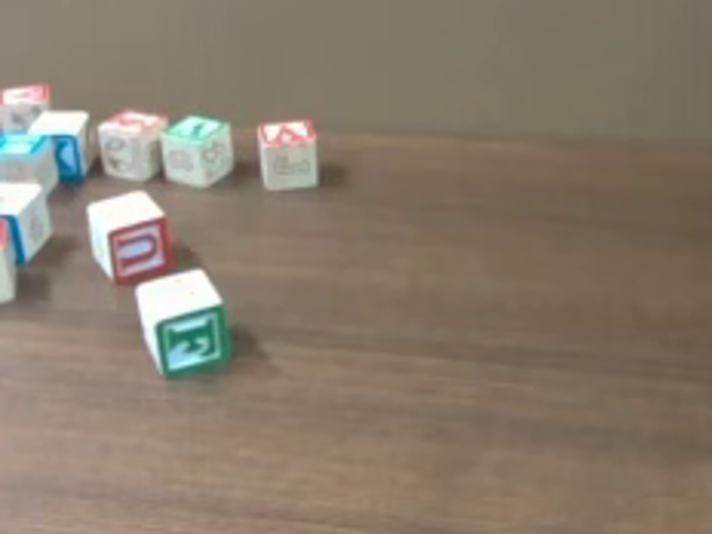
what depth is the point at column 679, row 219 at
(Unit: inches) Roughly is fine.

21 inches

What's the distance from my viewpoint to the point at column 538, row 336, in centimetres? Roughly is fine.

44 centimetres

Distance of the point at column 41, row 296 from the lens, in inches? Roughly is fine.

19 inches

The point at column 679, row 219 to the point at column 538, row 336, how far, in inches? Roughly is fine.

5 inches

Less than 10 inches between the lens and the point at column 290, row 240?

no

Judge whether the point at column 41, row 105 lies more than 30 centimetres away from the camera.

yes

